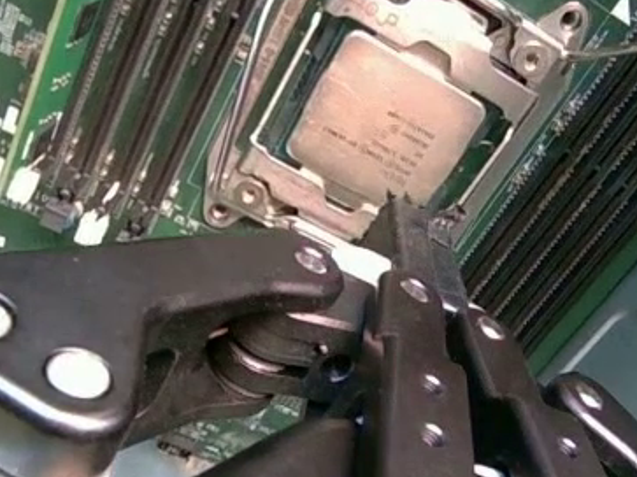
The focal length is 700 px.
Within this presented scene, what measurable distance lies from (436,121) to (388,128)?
13 millimetres

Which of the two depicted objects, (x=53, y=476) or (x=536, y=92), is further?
(x=536, y=92)

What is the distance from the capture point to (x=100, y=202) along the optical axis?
196 mm

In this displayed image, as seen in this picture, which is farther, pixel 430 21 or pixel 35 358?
pixel 430 21

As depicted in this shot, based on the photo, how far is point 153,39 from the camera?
0.597 ft

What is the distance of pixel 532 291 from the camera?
21.3 centimetres

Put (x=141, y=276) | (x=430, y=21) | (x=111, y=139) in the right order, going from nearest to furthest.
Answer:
(x=141, y=276) < (x=430, y=21) < (x=111, y=139)

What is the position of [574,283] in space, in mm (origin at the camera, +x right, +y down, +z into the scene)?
(80, 14, 212)

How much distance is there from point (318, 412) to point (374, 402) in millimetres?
27

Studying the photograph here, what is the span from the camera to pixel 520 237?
0.205 metres

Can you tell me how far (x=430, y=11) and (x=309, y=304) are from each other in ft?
0.317

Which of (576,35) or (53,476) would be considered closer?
(53,476)

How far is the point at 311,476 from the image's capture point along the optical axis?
2.96 inches

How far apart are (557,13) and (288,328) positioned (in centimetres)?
11.9

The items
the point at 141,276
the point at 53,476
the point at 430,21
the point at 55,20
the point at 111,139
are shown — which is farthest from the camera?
the point at 111,139

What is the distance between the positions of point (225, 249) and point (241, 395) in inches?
0.91

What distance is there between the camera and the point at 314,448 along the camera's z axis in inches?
3.14

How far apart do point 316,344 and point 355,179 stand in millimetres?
89

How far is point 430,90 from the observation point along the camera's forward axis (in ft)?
0.593

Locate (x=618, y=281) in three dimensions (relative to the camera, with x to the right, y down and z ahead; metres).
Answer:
(0.094, 0.013, 0.213)

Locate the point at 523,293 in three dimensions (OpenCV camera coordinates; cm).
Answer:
(6.4, 1.7, 21.3)

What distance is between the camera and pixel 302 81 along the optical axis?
0.187 metres

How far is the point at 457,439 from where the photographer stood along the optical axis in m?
0.082
